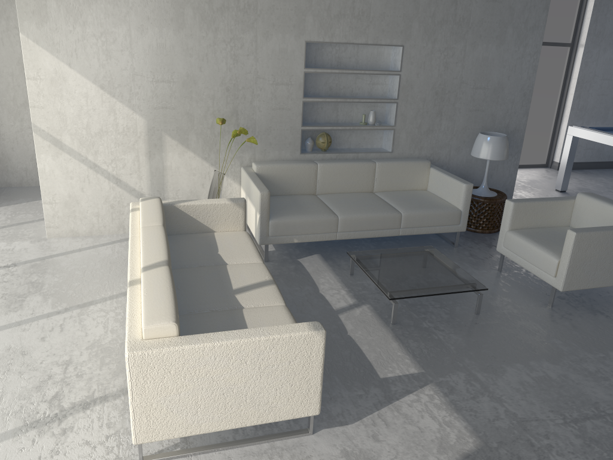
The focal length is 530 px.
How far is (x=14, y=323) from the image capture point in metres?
3.24

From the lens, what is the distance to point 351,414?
2613 mm

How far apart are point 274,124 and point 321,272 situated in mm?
1454

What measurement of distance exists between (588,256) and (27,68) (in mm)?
4292

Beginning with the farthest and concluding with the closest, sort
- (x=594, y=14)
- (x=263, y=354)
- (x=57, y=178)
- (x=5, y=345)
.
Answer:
(x=594, y=14) > (x=57, y=178) > (x=5, y=345) > (x=263, y=354)

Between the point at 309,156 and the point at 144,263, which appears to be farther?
the point at 309,156

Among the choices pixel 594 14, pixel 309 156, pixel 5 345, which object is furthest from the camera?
pixel 594 14

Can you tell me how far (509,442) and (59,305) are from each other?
9.17 ft

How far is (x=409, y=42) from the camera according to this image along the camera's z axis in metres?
4.82

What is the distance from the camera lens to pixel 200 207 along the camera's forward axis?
147 inches

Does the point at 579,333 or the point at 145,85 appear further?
the point at 145,85

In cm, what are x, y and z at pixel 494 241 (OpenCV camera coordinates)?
(175, 11, 495)

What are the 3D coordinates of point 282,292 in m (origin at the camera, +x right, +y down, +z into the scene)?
(-0.17, 0.45, 3.79)

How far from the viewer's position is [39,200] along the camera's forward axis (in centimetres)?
543

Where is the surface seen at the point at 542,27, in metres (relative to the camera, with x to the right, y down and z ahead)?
(2.29, -1.97, 5.15)

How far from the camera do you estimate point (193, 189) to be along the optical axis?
4729mm

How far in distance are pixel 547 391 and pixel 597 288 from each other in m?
1.61

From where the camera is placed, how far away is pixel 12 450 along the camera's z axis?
230 centimetres

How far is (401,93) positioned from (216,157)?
1.83 metres

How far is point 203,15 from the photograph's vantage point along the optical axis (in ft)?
14.0

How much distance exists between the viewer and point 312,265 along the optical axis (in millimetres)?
4248

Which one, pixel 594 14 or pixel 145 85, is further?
pixel 594 14

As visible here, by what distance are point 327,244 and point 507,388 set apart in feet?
7.09
